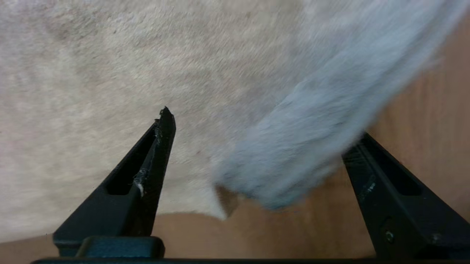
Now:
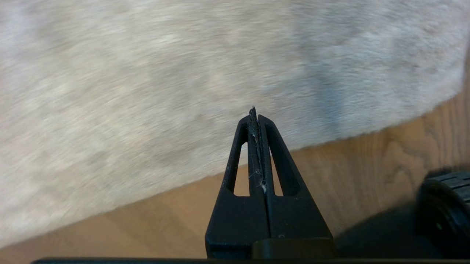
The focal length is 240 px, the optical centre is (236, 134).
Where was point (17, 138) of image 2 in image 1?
[38, 148]
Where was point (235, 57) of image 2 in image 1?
[235, 109]
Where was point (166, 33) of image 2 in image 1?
[182, 84]
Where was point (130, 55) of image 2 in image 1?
[150, 96]
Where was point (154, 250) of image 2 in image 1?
out of view
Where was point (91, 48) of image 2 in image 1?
[119, 86]
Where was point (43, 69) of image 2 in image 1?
[75, 96]
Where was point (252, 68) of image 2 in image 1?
[249, 120]
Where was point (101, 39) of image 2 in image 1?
[128, 81]
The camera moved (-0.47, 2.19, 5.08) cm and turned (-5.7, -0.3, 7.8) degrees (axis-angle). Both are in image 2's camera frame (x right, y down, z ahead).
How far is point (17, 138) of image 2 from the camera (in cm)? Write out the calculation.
Same point in image 1: (38, 148)
Lens distortion: small
With the camera's turn undone = (38, 148) rotated by (5.7, 0.3, -7.8) degrees = (43, 151)
Disparity in x = 43 - 17 = 26 px
Pixels from centre = 43 - 236 = -193 px
Depth = (focal length * move right - pixels from centre * move ahead) / disparity = (240 * (-0.47) - (-193) * 5.08) / 26 = (-112.8 - (-980.44)) / 26 = 867.64 / 26 = 33.4 cm
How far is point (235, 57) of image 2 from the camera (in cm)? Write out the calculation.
Same point in image 1: (235, 109)
Lens distortion: small
With the camera's turn undone = (235, 109) rotated by (5.7, 0.3, -7.8) degrees = (231, 85)
Disparity in y = 85 - 57 = 28 px
Pixels from centre = 85 - 134 = -49 px
Depth = (focal length * move down - pixels from centre * move ahead) / disparity = (240 * 2.19 - (-49) * 5.08) / 28 = (525.6 - (-248.92)) / 28 = 774.52 / 28 = 27.7 cm
